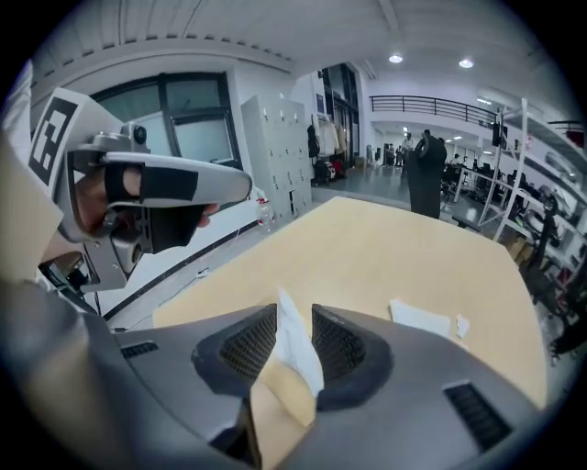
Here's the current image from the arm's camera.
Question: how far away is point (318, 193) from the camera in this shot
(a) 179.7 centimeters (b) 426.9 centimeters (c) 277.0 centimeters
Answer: (c)

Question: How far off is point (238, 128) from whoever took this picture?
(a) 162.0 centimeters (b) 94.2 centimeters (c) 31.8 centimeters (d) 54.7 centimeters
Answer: (a)

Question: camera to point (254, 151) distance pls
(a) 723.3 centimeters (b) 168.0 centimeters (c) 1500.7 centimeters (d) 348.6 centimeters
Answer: (b)

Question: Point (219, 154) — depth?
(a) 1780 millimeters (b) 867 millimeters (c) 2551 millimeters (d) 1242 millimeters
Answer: (a)

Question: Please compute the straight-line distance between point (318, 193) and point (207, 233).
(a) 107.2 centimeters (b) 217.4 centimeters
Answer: (b)

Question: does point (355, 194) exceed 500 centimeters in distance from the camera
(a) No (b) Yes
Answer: (a)

